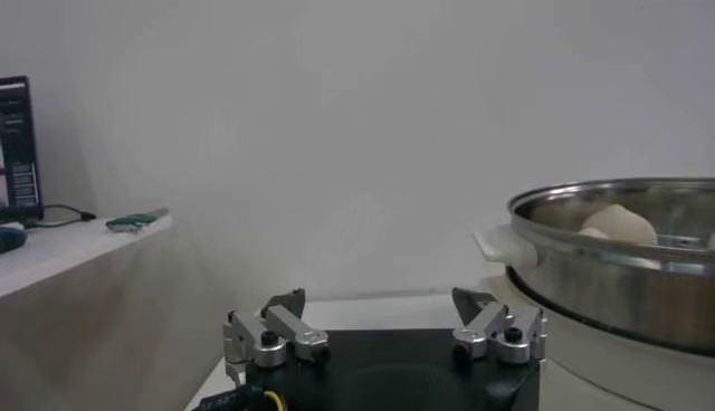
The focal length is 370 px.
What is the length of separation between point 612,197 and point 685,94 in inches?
12.08

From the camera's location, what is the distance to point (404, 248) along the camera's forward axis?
0.69 meters

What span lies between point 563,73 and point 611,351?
0.49 meters

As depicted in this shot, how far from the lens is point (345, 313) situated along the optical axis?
25.65 inches

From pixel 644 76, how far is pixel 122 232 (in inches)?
33.00

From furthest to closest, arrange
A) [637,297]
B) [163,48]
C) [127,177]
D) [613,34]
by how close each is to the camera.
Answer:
1. [127,177]
2. [163,48]
3. [613,34]
4. [637,297]

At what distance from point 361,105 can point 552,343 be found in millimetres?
473

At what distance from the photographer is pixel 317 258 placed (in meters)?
0.71

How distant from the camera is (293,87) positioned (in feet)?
2.13

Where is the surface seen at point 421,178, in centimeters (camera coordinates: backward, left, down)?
(-66.3, -10.9, -5.6)

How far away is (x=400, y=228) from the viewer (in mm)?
685

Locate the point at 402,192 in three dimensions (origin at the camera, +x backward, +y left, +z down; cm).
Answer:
(-67.1, -7.6, -3.0)

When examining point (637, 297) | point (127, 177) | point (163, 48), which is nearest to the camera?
point (637, 297)

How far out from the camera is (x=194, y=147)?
2.258ft

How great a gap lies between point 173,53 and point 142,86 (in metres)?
0.09

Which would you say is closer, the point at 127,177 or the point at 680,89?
the point at 680,89

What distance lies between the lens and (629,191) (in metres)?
0.46

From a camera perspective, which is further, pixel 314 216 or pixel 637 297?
pixel 314 216

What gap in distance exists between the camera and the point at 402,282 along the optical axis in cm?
70.5

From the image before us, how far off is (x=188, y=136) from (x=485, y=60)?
21.62 inches

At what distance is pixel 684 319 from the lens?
0.24 metres

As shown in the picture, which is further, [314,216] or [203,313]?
[203,313]

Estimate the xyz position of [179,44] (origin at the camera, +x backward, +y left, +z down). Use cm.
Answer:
(-65.2, 32.5, -29.5)
